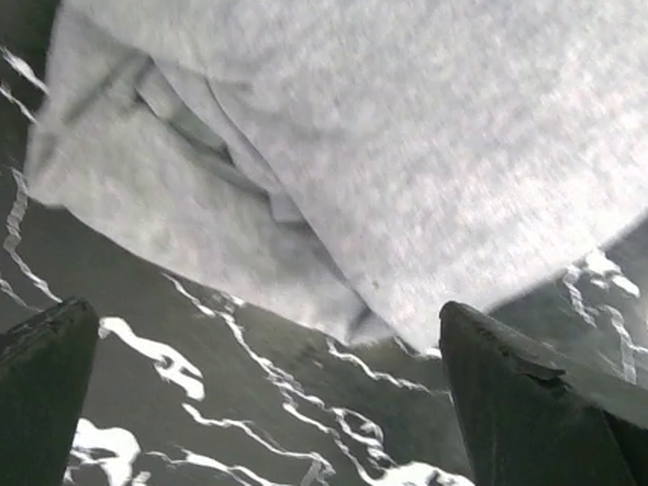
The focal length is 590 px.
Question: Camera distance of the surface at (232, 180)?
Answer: I'd estimate 8.3 inches.

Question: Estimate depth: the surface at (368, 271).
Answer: Maybe 7.5 inches.

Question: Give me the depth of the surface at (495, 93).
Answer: Roughly 6.9 inches from the viewpoint.

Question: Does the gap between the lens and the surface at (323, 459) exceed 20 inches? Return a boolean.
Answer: false

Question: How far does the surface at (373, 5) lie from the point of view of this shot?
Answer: About 6.6 inches.

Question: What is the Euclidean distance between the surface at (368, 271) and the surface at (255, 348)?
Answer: Somewhere around 3.2 inches.

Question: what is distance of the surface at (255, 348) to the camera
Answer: It's roughly 9.8 inches from the lens.

